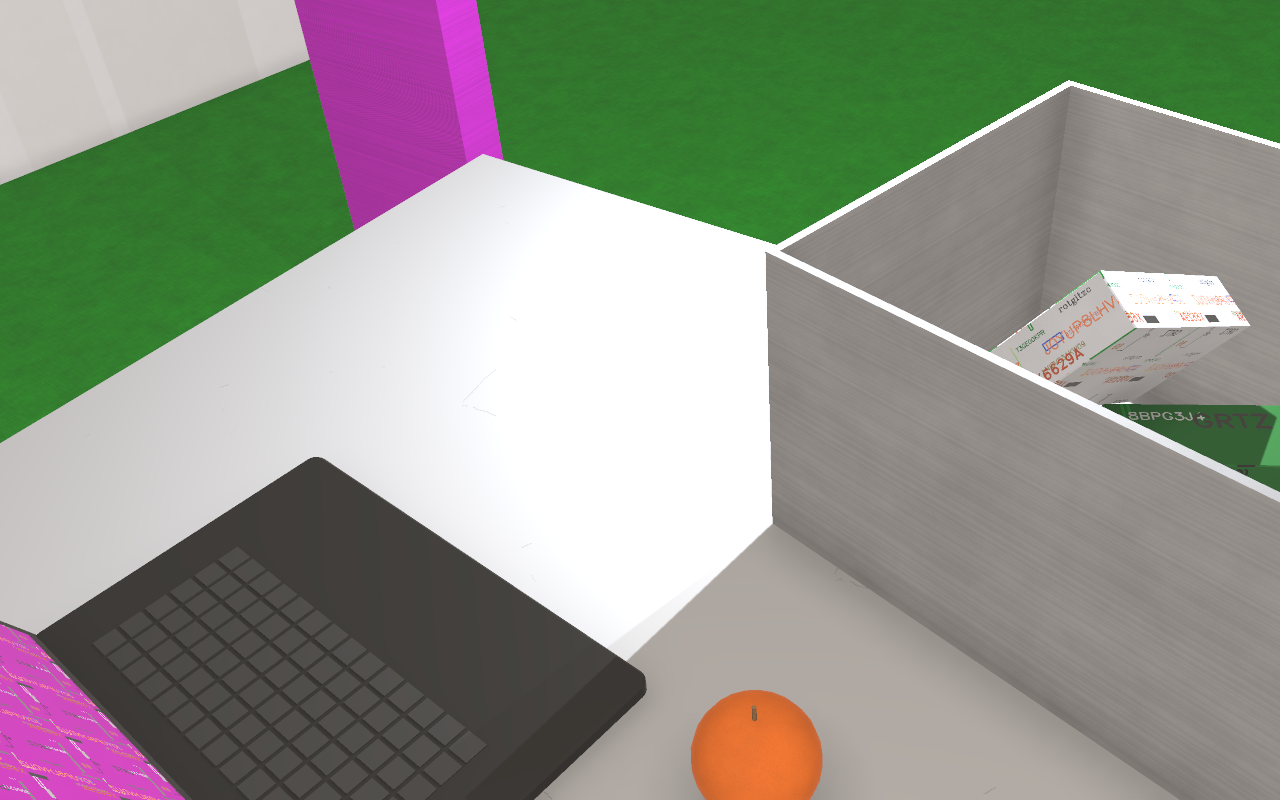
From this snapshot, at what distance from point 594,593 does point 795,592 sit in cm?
13.2

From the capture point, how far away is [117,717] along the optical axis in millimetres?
754

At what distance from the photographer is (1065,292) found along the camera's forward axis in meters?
0.942

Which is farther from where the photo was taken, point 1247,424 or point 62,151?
point 62,151

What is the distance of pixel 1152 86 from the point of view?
2.905m

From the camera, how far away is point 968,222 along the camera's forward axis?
0.843 metres

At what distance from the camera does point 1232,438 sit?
76.1 centimetres

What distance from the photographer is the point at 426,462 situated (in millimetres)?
938

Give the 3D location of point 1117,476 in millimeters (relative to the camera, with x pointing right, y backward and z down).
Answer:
(228, -589, 37)

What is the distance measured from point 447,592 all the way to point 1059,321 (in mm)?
418

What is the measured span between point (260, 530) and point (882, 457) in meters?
0.443

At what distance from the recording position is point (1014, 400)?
61.9cm

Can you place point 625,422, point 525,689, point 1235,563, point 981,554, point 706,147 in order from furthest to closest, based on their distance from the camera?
point 706,147
point 625,422
point 525,689
point 981,554
point 1235,563

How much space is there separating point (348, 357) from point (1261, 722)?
0.744 m

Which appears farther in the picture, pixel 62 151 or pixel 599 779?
pixel 62 151

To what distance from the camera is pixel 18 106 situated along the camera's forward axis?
297.9cm

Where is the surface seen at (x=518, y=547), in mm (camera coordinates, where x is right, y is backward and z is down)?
(-84, -857, 103)

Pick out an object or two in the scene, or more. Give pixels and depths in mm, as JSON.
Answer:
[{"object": "laptop", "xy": [305, 668], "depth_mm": 771}]
